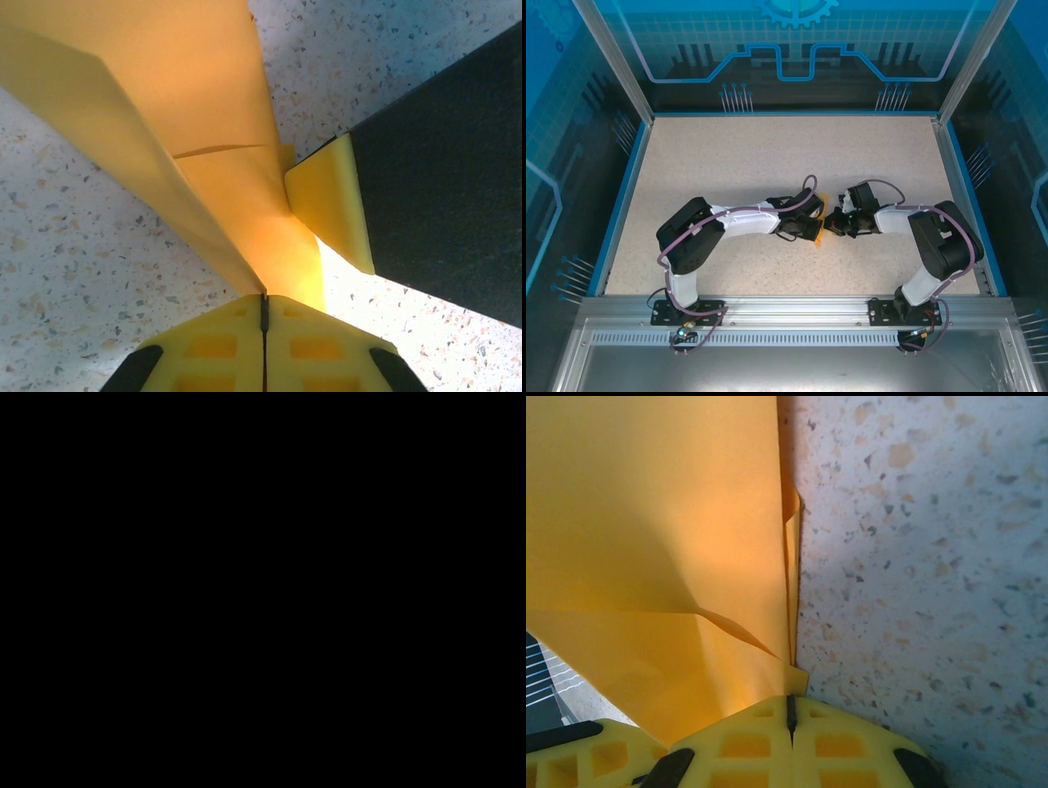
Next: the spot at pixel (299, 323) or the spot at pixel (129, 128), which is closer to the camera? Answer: spot at pixel (299, 323)
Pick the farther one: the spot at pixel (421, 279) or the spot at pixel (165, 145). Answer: spot at pixel (165, 145)
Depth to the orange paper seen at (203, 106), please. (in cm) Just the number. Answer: 9.8
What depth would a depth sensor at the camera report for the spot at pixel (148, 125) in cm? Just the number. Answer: 9.4
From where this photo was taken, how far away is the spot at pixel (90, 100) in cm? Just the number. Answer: 8.9
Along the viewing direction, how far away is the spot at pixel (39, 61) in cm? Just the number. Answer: 8.5
